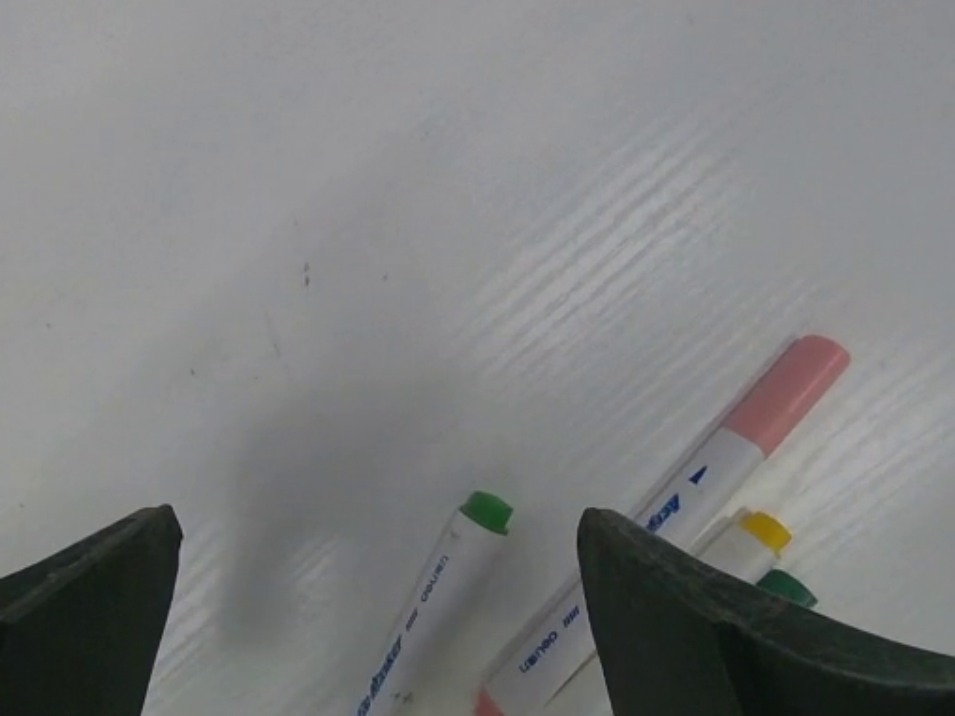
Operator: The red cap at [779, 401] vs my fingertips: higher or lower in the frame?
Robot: Higher.
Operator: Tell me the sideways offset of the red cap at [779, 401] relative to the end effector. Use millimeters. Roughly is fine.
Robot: Right: 94 mm.
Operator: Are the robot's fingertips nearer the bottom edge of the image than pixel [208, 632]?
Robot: No.
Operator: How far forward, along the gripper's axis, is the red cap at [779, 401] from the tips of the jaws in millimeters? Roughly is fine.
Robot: About 33 mm.
